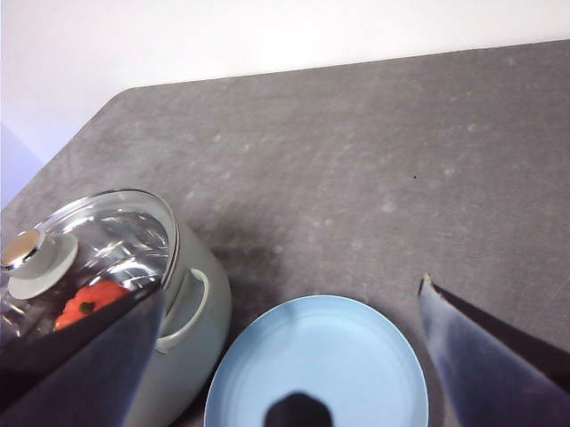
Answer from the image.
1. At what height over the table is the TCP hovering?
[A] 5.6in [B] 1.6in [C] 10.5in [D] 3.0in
C
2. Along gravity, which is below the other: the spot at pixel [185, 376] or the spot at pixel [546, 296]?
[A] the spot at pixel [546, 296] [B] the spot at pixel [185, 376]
A
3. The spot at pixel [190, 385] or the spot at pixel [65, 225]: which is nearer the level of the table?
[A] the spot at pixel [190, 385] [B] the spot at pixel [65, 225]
A
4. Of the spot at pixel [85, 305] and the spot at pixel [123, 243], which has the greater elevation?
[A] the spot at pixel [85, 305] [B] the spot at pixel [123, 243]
A
